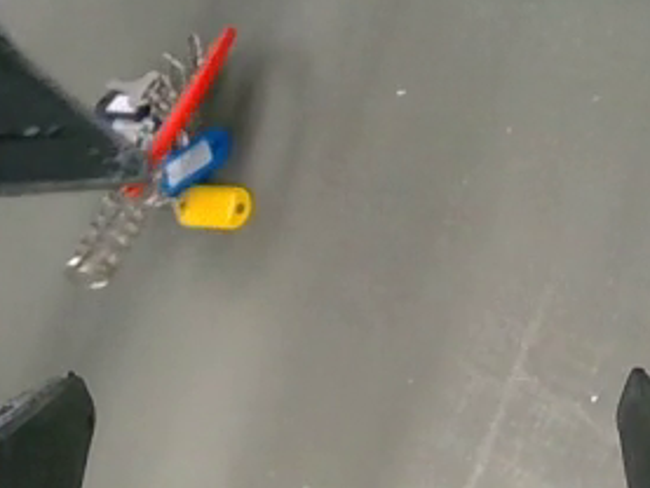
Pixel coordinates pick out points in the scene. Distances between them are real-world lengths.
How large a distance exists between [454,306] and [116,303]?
0.224 metres

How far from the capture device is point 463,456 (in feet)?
1.192

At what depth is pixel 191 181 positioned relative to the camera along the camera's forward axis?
47.8 centimetres

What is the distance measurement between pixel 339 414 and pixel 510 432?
86 mm

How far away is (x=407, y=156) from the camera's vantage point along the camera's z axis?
417 mm

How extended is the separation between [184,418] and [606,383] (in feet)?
0.743

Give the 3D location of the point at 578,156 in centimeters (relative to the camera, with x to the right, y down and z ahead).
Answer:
(10.1, -3.5, 36.1)

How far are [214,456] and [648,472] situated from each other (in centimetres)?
34.3

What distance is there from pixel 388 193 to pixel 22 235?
0.953 feet

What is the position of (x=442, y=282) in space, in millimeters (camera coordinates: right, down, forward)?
(50, 17, 389)

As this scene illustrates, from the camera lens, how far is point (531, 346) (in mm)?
355

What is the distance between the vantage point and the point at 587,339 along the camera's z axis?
341 millimetres

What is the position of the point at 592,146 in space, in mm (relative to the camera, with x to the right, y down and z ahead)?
(105, -38, 358)

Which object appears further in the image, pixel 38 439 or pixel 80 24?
pixel 80 24

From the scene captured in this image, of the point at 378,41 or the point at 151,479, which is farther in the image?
the point at 151,479

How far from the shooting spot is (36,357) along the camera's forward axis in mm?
565

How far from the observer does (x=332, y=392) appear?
0.413 meters

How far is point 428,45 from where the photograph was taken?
16.64 inches

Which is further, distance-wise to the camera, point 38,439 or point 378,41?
point 378,41

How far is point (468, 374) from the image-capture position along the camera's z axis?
0.370m

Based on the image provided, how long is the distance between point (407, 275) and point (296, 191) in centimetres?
8.3

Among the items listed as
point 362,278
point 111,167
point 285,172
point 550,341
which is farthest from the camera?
point 285,172

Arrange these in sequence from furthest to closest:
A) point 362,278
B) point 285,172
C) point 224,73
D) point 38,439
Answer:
point 224,73, point 285,172, point 362,278, point 38,439
